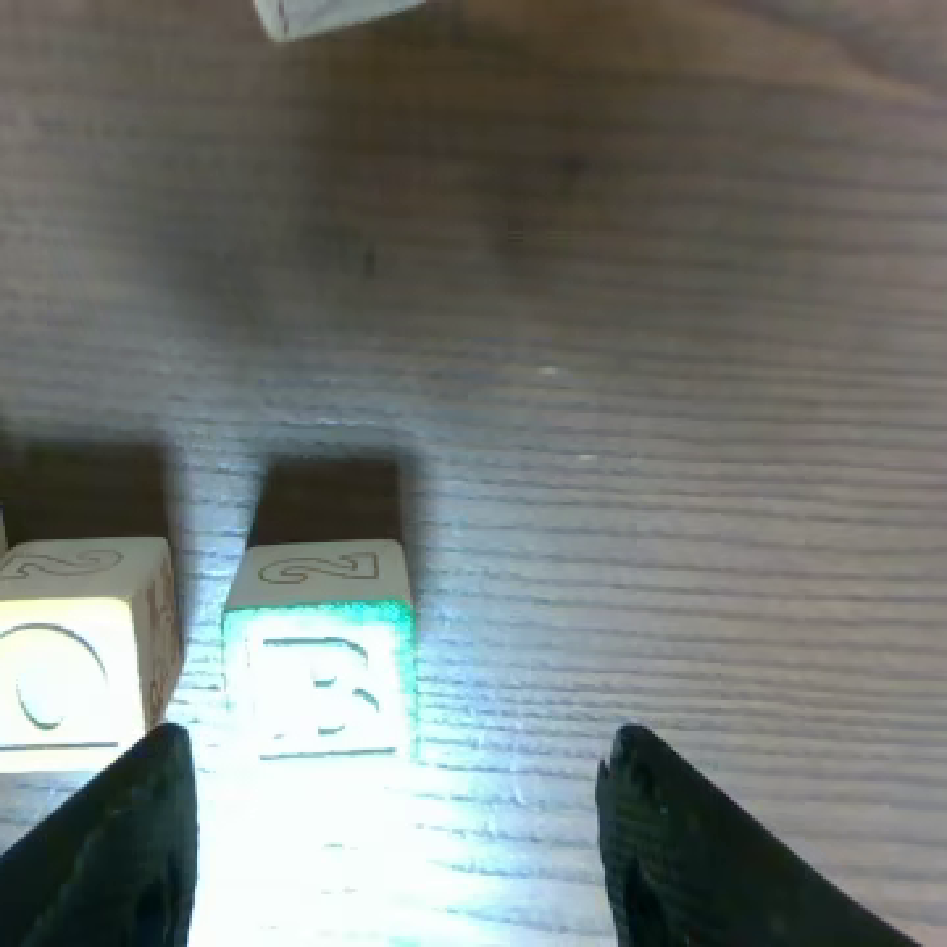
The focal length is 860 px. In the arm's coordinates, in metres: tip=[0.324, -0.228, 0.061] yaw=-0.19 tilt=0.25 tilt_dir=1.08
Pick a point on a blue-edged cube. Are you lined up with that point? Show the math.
Blue-edged cube: at (316, 622)
Going straight down, the gripper lands at: (366, 638)
Error right in the picture ≈ -0.008 m
Error up in the picture ≈ 0.004 m
Picture right, in the arm's axes = (cos(yaw), sin(yaw)) = (cos(-0.19), sin(-0.19)) = (0.982, -0.189)
Picture up, in the arm's axes = (-sin(yaw), cos(yaw)) = (0.189, 0.982)
Move = error right · picture right + error up · picture up = -0.008 · (0.982, -0.189) + 0.004 · (0.189, 0.982) = (-0.007, 0.005) m
Goal = tip + move = (0.324, -0.228) + (-0.007, 0.005) = (0.317, -0.223) m
Distance to move = √((-0.007)² + 0.005²) = 0.009 m
Lined up (within 0.02 m)? 0.009 < 0.02, so yes
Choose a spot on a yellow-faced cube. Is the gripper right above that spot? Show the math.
Yellow-faced cube: at (59, 630)
Going straight down, the gripper lands at: (366, 638)
Error right in the picture ≈ -0.047 m
Error up in the picture ≈ 0.002 m
Picture right, in the arm's axes = (cos(yaw), sin(yaw)) = (cos(-0.19), sin(-0.19)) = (0.982, -0.189)
Picture up, in the arm's axes = (-sin(yaw), cos(yaw)) = (0.189, 0.982)
Move = error right · picture right + error up · picture up = -0.047 · (0.982, -0.189) + 0.002 · (0.189, 0.982) = (-0.046, 0.011) m
Goal = tip + move = (0.324, -0.228) + (-0.046, 0.011) = (0.278, -0.217) m
Distance to move = √((-0.046)² + 0.011²) = 0.047 m
Lined up (within 0.02 m)? 0.047 ≥ 0.02, so no
